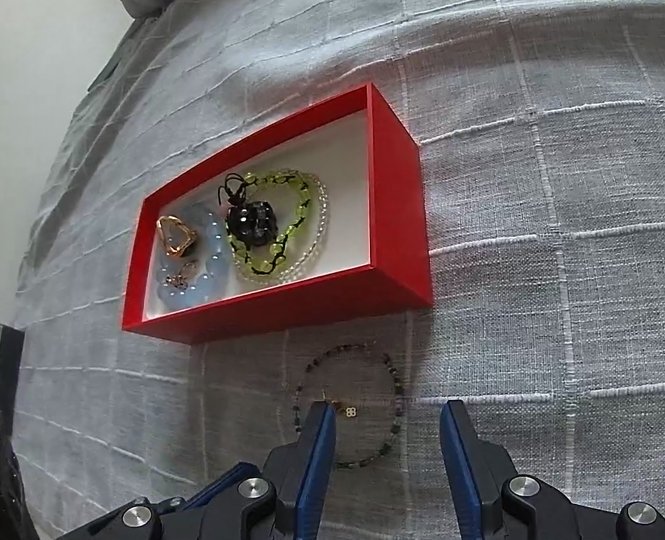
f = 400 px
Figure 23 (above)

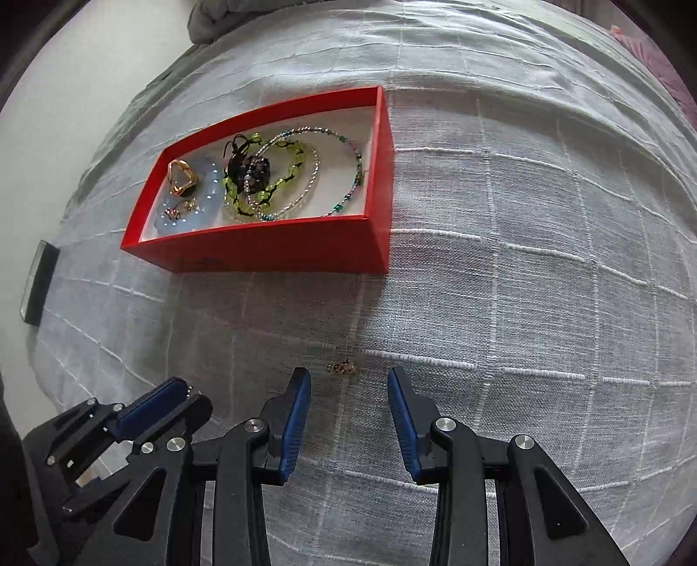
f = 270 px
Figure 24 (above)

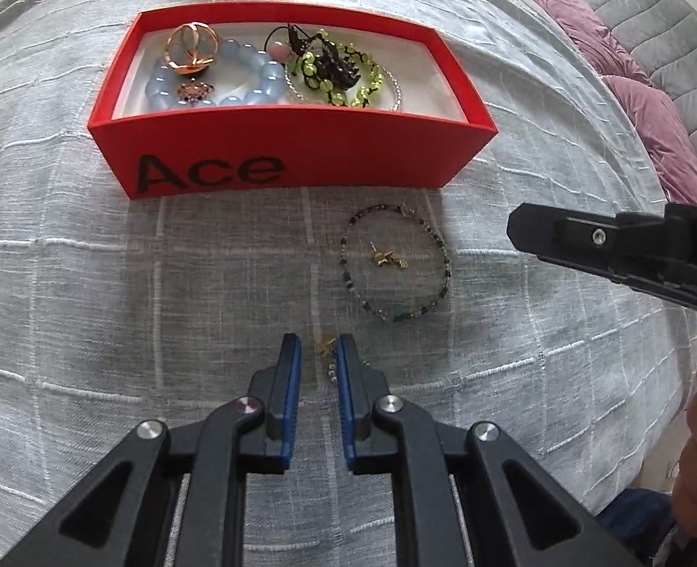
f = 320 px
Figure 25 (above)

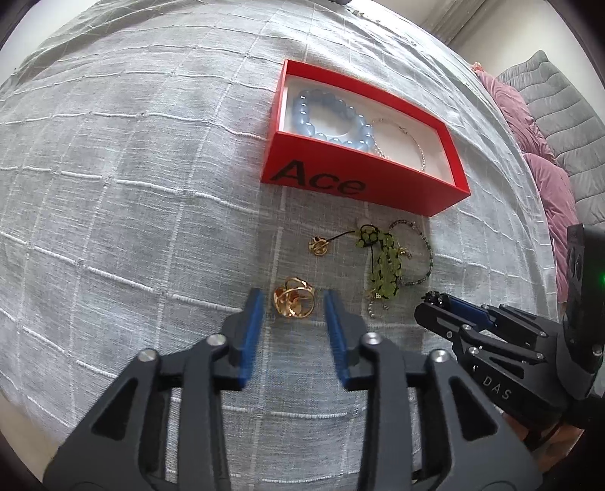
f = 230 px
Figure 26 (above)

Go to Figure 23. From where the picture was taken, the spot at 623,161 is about 15cm away.
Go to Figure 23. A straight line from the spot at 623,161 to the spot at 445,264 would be 10cm long.
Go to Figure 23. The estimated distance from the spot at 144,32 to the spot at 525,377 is 94cm.
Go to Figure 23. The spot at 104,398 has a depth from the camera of 32cm.
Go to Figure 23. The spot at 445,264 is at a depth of 18cm.
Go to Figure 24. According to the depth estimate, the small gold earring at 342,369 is 14cm from the camera.
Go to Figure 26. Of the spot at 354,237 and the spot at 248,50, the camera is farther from the spot at 248,50.
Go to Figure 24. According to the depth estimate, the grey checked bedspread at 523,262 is 13cm from the camera.
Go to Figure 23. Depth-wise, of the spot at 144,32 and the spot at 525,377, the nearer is the spot at 525,377.
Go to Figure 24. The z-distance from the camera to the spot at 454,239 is 14cm.
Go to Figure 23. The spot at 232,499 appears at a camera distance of 7cm.
